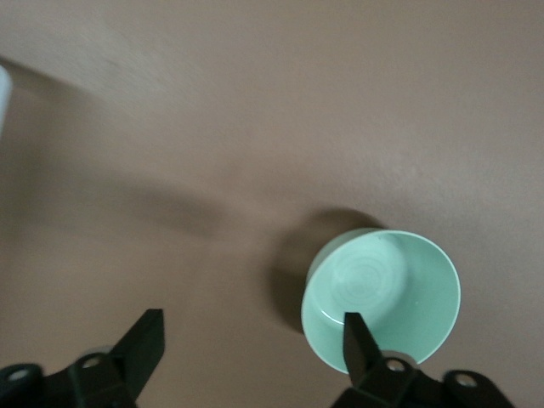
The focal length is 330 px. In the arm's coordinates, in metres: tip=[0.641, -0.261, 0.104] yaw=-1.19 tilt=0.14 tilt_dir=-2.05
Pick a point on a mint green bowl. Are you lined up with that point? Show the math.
Mint green bowl: at (392, 276)
Going straight down, the gripper lands at: (249, 257)
Offset right in the image: about 0.123 m
Offset up in the image: about -0.024 m
Image right, in the arm's axes = (cos(yaw), sin(yaw)) = (cos(-1.19), sin(-1.19)) = (0.372, -0.928)
Image up, in the arm's axes = (-sin(yaw), cos(yaw)) = (0.928, 0.372)
Move = offset right * image right + offset up * image up = 0.123 * (0.372, -0.928) + (-0.024) * (0.928, 0.372) = (0.023, -0.123) m
Target = tip + move = (0.641, -0.261) + (0.023, -0.123) = (0.664, -0.384) m
Distance to move = sqrt(0.023^2 + (-0.123)^2) = 0.125 m
Lined up (within 0.02 m)? 0.125 >= 0.02, so no
